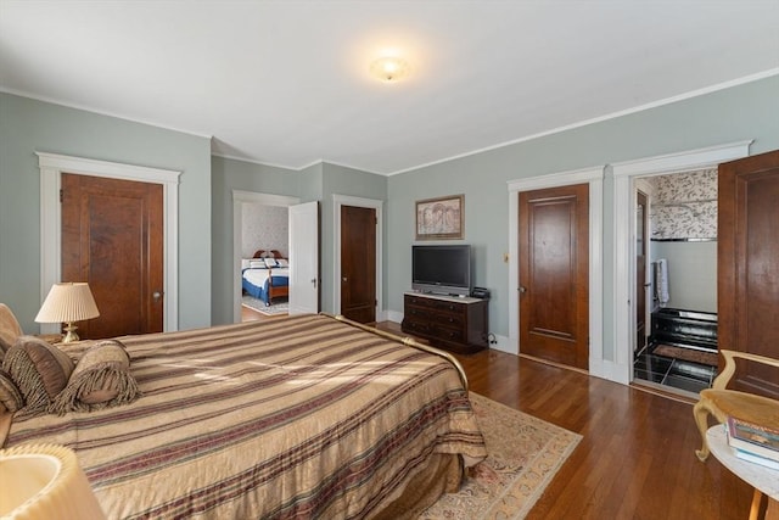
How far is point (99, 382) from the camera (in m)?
1.271
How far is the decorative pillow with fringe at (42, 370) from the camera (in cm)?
123.4
